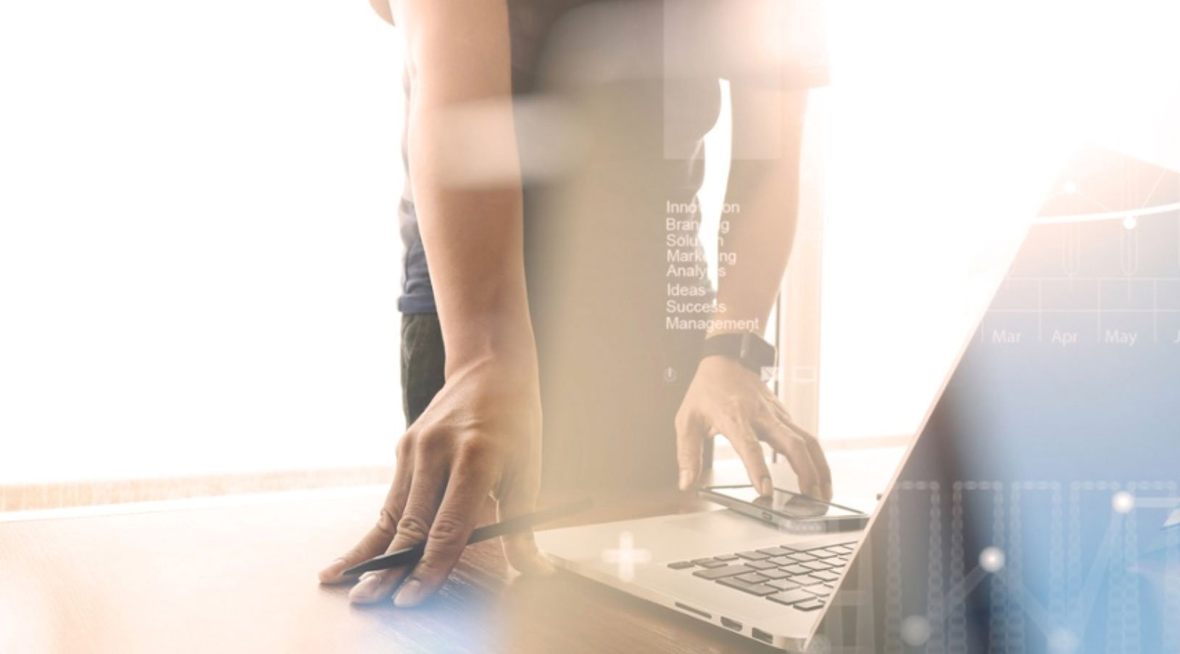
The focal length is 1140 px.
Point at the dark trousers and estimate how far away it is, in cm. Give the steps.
Location: (420, 362)
Opposite edges: (411, 424), (424, 313)
Span in pixels = √((424 − 411)² + (424 − 313)²) = 112 px
Actual span ≈ 10.4 cm
Depth = focal length × actual span / span in pixels = 1140 × 10.4 / 112 = 105.9 cm
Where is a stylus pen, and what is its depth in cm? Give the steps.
Location: (475, 536)
Opposite edges: (345, 574), (590, 503)
Span in pixels = √((590 − 345)² + (574 − 503)²) = 255 px
Actual span ≈ 15.0 cm
Depth = focal length × actual span / span in pixels = 1140 × 15.0 / 255 = 67.1 cm
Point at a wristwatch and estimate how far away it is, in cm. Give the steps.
Location: (741, 349)
Opposite edges: (704, 342), (777, 357)
Span in pixels = √((777 − 704)² + (357 − 342)²) = 75 px
Actual span ≈ 6.5 cm
Depth = focal length × actual span / span in pixels = 1140 × 6.5 / 75 = 98.8 cm
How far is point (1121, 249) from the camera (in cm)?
52.7
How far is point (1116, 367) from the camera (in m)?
0.523
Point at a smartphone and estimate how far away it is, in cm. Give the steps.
Location: (787, 509)
Opposite edges: (697, 491), (867, 523)
Span in pixels = √((867 − 697)² + (523 − 491)²) = 173 px
Actual span ≈ 11.6 cm
Depth = focal length × actual span / span in pixels = 1140 × 11.6 / 173 = 76.4 cm
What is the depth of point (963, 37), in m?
1.283
